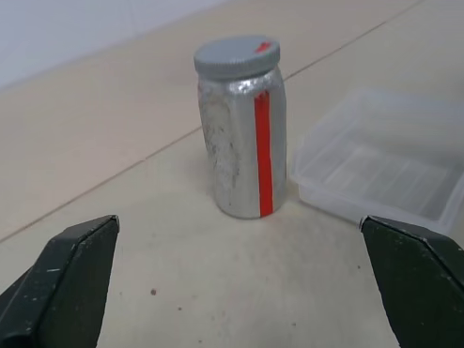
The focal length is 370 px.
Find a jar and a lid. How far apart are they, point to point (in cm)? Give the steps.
Jar: at (243, 139), depth: about 21.2 cm
Lid: at (236, 55), depth: about 19.4 cm
Gap across the image: about 4.1 cm
Depth gap = 21.2 - 19.4 = 1.8 cm
Straight-line distance = sqrt(gap across the image^2 + depth gap^2) = sqrt(4.1^2 + 1.8^2) = 4.5 cm
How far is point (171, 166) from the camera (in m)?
0.307
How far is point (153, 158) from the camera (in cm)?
32.1
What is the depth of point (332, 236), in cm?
22.5
